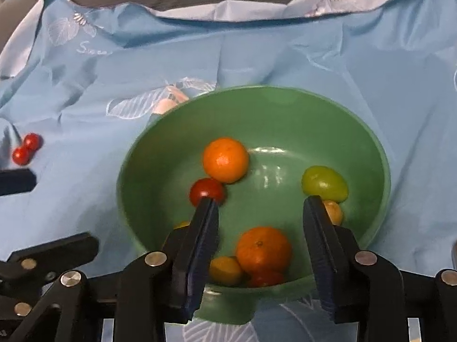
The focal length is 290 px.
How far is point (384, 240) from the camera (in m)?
0.232
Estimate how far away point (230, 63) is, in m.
0.472
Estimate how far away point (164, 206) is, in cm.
24.8
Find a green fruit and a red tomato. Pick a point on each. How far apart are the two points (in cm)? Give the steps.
Green fruit: at (321, 180), depth ≈ 25.4 cm
Red tomato: at (207, 187), depth ≈ 25.8 cm
Offset across the image ≈ 10.2 cm
Depth offset = 25.8 − 25.4 = 0.4 cm
Distance = √(offset across the image² + depth offset²) = √(10.2² + 0.4²) = 10.2 cm
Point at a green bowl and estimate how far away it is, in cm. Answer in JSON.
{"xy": [289, 129], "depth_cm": 29.4}
